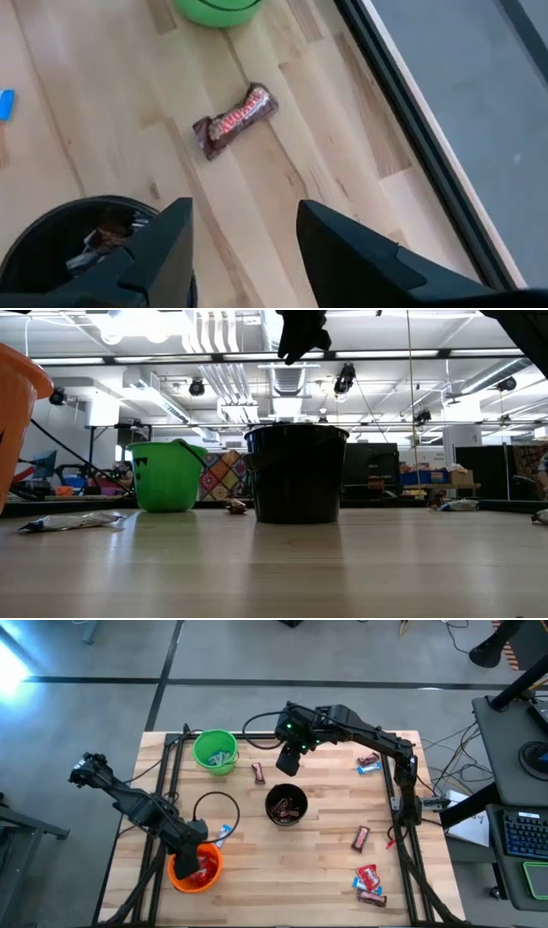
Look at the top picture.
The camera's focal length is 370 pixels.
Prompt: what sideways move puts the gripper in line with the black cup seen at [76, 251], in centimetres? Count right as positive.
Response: -14.7

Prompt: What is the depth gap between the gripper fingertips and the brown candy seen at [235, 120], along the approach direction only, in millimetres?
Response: 276

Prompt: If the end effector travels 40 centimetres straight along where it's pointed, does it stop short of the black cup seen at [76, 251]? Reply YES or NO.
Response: NO.

